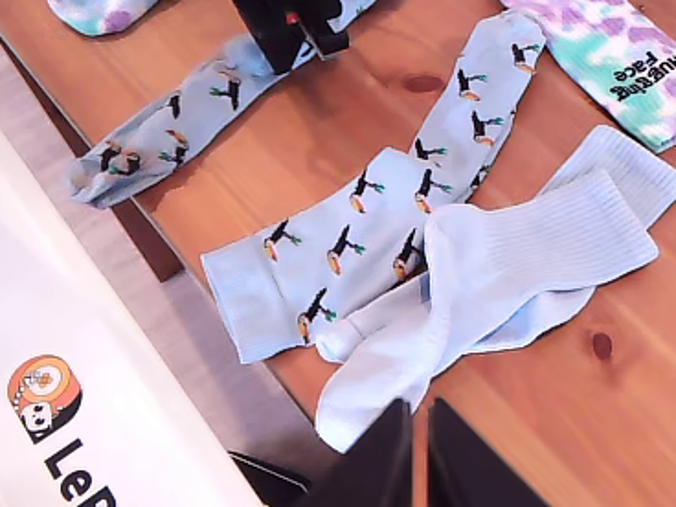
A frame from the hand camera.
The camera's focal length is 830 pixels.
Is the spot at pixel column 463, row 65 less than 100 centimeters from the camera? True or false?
true
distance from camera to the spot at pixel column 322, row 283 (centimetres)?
Estimated at 47.1 centimeters.
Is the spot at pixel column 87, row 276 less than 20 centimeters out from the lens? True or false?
false
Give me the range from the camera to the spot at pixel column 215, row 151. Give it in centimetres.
Its depth is about 55.8 centimeters.
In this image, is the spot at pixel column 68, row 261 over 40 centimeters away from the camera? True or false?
true
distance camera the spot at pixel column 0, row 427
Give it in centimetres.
I'd say 45.4 centimeters.
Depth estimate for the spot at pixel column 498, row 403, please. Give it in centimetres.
The spot at pixel column 498, row 403 sits about 44.8 centimeters away.
